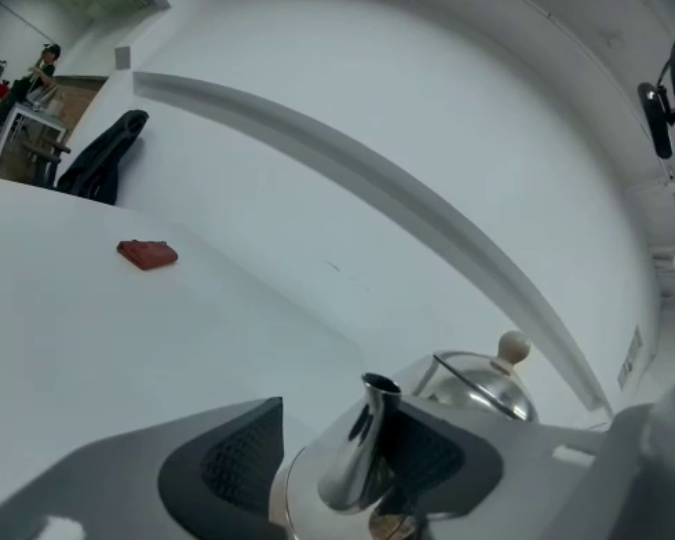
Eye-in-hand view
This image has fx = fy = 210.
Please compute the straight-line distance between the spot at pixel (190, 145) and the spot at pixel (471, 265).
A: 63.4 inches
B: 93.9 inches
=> A
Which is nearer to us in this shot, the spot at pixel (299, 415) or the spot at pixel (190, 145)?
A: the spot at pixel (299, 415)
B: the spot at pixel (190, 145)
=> A
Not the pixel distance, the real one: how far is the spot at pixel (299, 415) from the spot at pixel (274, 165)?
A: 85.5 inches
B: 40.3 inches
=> B
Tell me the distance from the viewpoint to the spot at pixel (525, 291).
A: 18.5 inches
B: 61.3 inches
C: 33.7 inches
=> C
